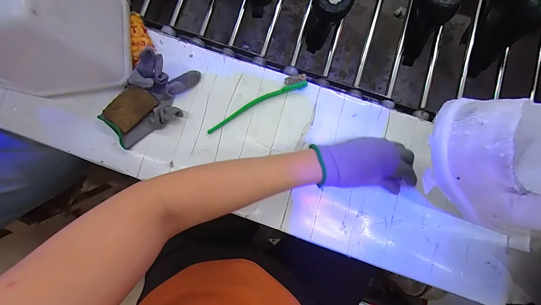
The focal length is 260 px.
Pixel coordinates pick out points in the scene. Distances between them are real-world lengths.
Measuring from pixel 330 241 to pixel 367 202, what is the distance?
0.264 feet

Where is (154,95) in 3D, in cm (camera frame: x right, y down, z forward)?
(-18.0, -8.8, 40.6)

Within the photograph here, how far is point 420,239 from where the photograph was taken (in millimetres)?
386

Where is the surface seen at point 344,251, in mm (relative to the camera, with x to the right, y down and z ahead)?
(109, 145, 388)

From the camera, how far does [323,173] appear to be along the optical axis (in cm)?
33.1

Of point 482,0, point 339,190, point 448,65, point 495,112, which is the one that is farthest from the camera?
point 448,65

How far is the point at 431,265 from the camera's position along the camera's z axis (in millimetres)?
381

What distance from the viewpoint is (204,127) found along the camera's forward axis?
415mm

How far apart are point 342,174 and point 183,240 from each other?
0.987ft

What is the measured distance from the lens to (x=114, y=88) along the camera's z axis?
15.74 inches

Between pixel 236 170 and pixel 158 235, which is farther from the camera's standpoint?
pixel 236 170

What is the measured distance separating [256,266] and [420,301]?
0.81 metres

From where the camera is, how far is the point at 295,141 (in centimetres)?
40.9

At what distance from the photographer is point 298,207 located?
15.55 inches

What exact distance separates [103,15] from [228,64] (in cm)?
17.8

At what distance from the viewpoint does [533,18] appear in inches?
15.33

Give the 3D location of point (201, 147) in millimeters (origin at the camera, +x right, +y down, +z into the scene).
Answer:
(-107, -7, 408)

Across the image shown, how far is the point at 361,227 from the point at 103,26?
459 mm

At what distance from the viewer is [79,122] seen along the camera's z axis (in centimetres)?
41.7

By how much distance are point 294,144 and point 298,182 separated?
3.95 inches

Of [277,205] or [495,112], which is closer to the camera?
[495,112]

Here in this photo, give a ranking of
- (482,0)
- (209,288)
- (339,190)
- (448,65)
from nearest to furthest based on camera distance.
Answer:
(209,288) → (339,190) → (482,0) → (448,65)
